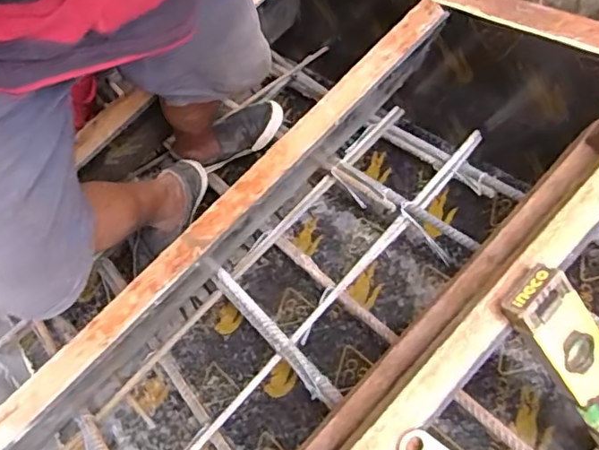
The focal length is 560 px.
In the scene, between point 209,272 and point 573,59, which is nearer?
point 573,59

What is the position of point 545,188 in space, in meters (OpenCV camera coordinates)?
(0.310, -0.047, 0.711)

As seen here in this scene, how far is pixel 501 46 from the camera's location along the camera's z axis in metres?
0.791

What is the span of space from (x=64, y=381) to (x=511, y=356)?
2.068 ft

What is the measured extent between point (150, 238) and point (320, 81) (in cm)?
51.3

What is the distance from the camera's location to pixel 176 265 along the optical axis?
29.73 inches

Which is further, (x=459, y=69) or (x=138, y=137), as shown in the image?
(x=138, y=137)

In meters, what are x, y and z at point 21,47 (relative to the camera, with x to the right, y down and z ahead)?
(-0.237, -0.151, 0.464)

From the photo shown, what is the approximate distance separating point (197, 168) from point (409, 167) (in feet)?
1.351

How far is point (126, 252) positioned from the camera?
1.229 m

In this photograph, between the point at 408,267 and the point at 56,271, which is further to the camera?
the point at 408,267

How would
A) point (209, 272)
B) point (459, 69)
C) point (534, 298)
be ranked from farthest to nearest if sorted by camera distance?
point (209, 272) → point (459, 69) → point (534, 298)

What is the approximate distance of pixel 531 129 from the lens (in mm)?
898

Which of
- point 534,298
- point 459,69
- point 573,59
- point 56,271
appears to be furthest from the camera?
point 459,69

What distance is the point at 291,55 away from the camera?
1350 mm

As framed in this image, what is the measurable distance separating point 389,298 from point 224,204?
368mm

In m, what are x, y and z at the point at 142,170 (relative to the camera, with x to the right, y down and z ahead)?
(-0.383, -0.133, 1.354)

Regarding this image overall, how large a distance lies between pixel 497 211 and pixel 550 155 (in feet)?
0.459

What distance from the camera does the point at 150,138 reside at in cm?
113.1

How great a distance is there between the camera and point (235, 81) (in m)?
0.804

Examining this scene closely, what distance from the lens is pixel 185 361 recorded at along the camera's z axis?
3.501ft

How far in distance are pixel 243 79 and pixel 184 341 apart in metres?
0.535

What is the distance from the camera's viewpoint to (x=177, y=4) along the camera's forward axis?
1.800 ft
